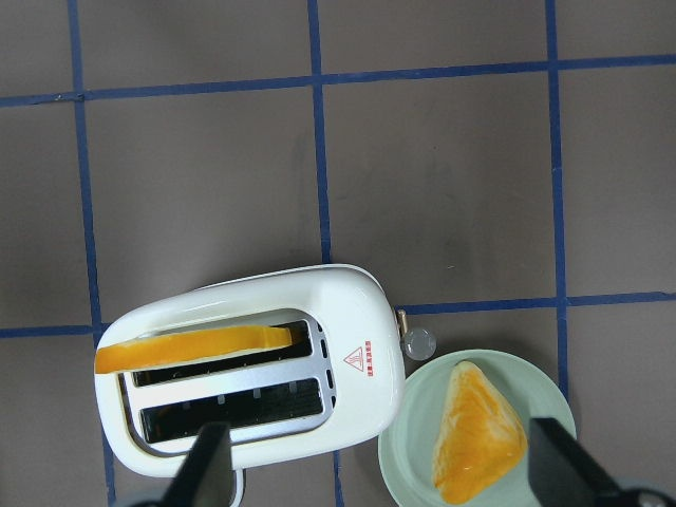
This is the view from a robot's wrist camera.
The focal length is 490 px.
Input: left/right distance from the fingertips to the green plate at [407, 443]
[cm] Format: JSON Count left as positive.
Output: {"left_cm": -5.7}
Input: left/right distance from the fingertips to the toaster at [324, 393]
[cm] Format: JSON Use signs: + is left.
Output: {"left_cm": 2.4}
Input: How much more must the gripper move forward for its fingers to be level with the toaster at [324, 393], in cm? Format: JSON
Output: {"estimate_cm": 18.4}
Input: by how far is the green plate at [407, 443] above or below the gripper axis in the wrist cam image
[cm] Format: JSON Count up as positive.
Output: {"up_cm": -17.4}
